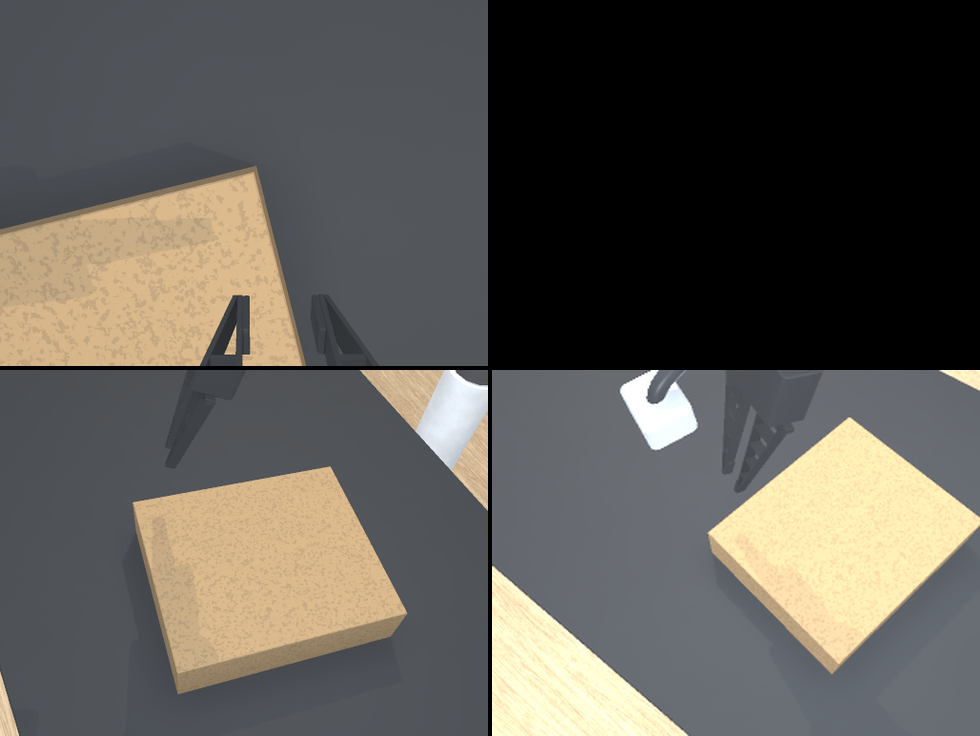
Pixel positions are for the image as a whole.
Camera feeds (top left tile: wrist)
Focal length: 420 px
### What is the depth value of the surface at (410, 154)?
approximately 0.250 m

### The surface at (6, 50) to the surface at (244, 128), how far?
approximately 0.154 m

### Work out how far the surface at (374, 183) is from the surface at (33, 35).
approximately 0.226 m

### Is the surface at (374, 183) less than 0.35 m out from the lens? True or false?
true

### Give me the depth of the surface at (33, 35).
approximately 0.254 m

### What's the distance to the surface at (6, 50) from the camera position?
approximately 0.256 m

### Depth of the surface at (244, 128) from the viewer?
approximately 0.253 m

